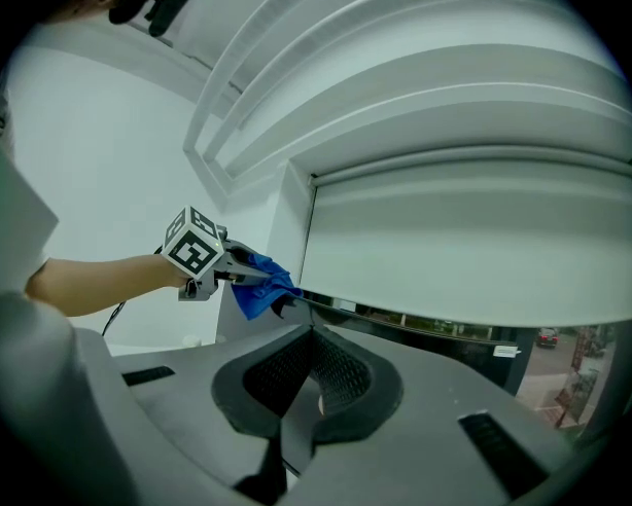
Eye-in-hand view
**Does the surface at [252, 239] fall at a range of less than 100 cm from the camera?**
Yes.

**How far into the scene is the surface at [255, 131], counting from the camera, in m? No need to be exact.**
0.87 m.

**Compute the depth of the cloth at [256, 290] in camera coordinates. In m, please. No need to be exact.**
0.29 m.

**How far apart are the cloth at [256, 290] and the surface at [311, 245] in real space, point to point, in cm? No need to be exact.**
52 cm.

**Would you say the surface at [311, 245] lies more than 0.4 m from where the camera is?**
Yes.

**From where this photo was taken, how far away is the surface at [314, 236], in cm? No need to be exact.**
79 cm.

